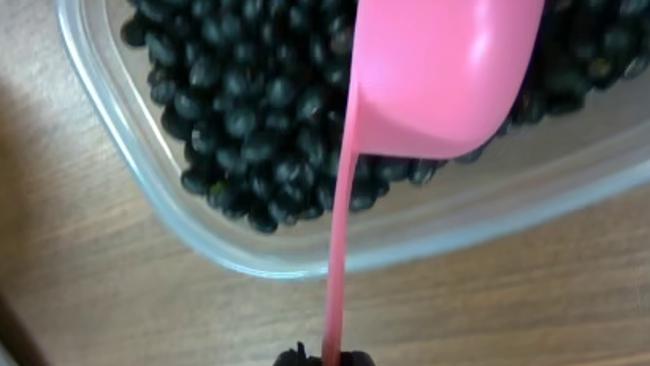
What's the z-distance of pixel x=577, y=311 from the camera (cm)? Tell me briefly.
Relative to the camera, pixel x=577, y=311 sits at a depth of 20.6 cm.
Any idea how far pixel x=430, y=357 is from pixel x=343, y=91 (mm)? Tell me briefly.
In the real scene, pixel x=430, y=357 and pixel x=343, y=91 are separated by 144 mm, point to point.
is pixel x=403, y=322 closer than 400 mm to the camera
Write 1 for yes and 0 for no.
1
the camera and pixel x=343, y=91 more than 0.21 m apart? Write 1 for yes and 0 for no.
0
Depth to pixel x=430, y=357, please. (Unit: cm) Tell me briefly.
Pixel x=430, y=357 appears at a camera distance of 22.9 cm.
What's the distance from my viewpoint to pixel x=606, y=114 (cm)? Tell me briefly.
The range from the camera to pixel x=606, y=114 is 17.7 cm.
